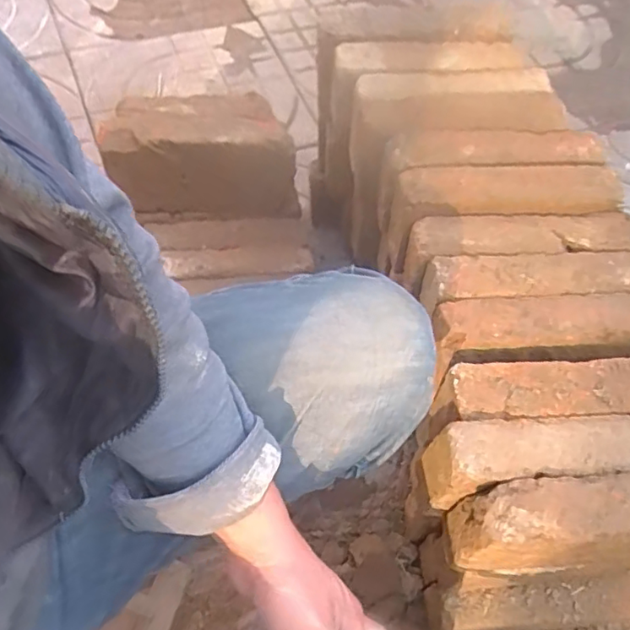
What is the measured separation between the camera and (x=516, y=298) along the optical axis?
1.778 feet

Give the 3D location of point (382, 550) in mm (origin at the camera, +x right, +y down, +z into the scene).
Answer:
(85, 296, 689)

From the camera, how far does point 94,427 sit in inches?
10.31

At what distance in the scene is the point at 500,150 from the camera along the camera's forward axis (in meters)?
0.651

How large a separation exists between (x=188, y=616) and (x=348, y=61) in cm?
69.9

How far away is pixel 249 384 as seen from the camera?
386mm

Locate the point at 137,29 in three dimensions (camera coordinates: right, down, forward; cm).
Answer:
(-38.8, -61.6, 143.1)

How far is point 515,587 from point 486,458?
0.243m

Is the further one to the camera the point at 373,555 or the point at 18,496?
the point at 373,555

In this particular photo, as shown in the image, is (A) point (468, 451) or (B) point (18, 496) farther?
(A) point (468, 451)

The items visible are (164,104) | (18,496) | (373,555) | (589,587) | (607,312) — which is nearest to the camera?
(18,496)

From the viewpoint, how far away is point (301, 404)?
386 millimetres

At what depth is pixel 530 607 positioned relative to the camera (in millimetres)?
574

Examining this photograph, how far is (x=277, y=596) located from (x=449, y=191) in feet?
1.425

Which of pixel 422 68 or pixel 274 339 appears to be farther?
pixel 422 68

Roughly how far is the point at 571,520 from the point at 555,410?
0.096m

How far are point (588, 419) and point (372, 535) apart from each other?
347 millimetres

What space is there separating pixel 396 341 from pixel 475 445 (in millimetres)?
124

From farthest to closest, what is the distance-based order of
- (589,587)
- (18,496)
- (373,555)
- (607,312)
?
(373,555) → (589,587) → (607,312) → (18,496)

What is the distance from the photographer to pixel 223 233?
89.9 cm

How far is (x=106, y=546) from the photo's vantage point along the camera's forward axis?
38.6 cm

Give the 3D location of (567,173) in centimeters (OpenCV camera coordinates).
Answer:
(27.3, -14.6, 63.8)

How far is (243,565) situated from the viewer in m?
0.354
